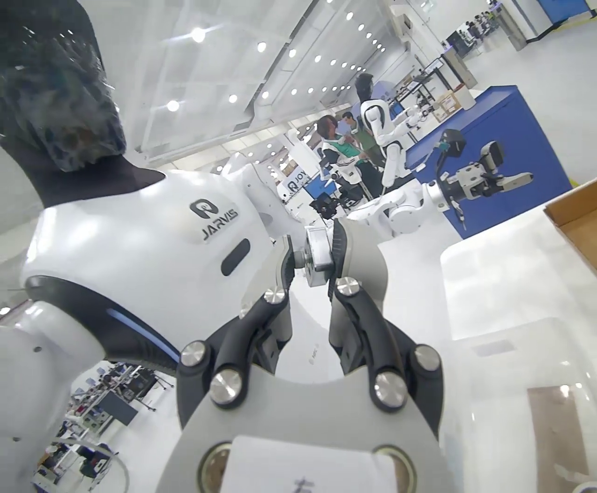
is the spot at pixel [163, 107] nearer to camera compared to the white label at [304, 467] No.
Is the spot at pixel [504, 34] nearer the camera than the spot at pixel [419, 49], or is it the reverse? The spot at pixel [504, 34].
How far does the spot at pixel [540, 210] lie from the point of view of this shot in meters? Roughly is fine. ~0.6 metres.
I need to know: is the spot at pixel [291, 79] over 2.3 metres from the camera? Yes.
Can you tell how much farther the camera is from the spot at pixel [82, 144] than from the spot at pixel [412, 463] in meters? Roughly is fine. ~0.2 metres.
